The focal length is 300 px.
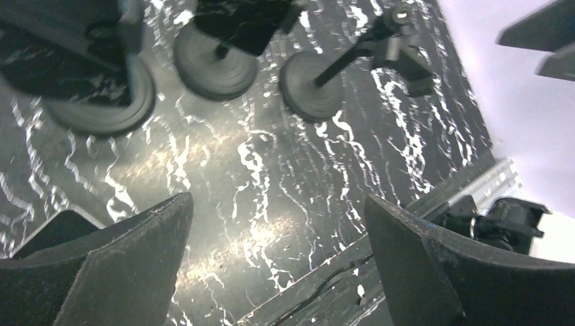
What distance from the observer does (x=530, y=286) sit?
5.1 cm

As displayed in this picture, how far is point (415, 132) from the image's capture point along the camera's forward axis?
1.825ft

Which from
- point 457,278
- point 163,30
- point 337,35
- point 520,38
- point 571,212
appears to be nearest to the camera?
point 457,278

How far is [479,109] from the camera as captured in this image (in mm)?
666

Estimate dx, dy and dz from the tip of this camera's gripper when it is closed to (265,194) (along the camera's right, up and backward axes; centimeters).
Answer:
(-2.0, -2.1, -25.2)

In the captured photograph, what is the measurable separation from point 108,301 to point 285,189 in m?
0.342

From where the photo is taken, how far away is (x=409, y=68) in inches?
11.11

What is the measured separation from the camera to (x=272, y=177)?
0.411 meters

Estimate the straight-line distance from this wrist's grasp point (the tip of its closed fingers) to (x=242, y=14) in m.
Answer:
0.171

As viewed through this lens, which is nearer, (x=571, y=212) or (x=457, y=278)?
(x=457, y=278)

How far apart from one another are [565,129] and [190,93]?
0.717 metres

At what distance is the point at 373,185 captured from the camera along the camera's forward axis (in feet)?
1.608

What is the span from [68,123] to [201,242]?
0.192 metres

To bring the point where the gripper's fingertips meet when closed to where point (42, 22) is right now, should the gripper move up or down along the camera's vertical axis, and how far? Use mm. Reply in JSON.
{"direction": "up", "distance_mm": 92}

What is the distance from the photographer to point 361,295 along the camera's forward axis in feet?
1.476

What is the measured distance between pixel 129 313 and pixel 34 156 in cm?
29.6

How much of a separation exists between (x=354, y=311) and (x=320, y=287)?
7.1cm

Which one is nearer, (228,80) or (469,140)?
(228,80)

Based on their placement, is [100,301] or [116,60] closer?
[100,301]

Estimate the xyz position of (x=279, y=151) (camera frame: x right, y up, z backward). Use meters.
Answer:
(-0.004, 0.020, -0.421)

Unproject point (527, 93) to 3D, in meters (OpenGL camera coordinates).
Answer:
(0.515, 0.153, -0.610)

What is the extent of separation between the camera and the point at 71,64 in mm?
175

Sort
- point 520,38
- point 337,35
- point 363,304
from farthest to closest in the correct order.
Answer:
point 337,35
point 363,304
point 520,38

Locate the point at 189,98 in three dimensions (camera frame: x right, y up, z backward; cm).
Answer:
(-11.8, 8.7, -37.5)

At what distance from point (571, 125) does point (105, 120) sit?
0.804 metres

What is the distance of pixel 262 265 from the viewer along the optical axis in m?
0.385

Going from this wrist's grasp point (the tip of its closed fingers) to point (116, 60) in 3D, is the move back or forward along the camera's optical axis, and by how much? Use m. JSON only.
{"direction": "forward", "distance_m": 0.025}
